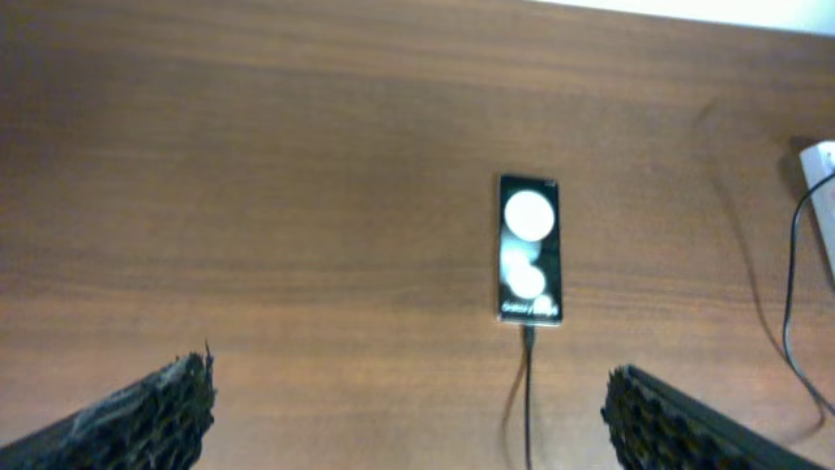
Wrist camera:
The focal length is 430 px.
1. left/right distance from the fingertips to the phone at (529, 195)
(a) 0.125 meters right
(b) 0.125 meters left
a
2. Work out how far the phone at (529, 195) is from the camera's viewpoint.
(a) 0.694 meters
(b) 0.481 meters
b
